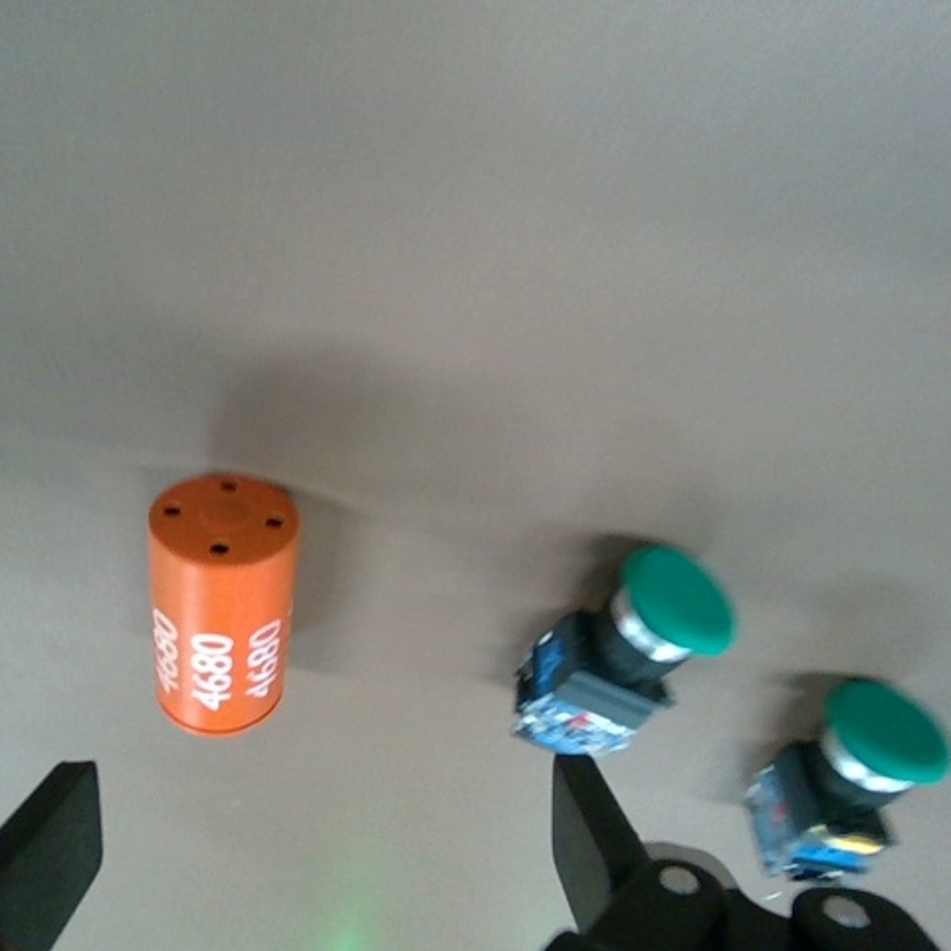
vertical aim offset for the orange cylinder, gripper frame: Up by 2 cm.
L/R of the orange cylinder w.r.t. gripper: Left.
the orange cylinder depth along approach from fingertips: 7 cm.
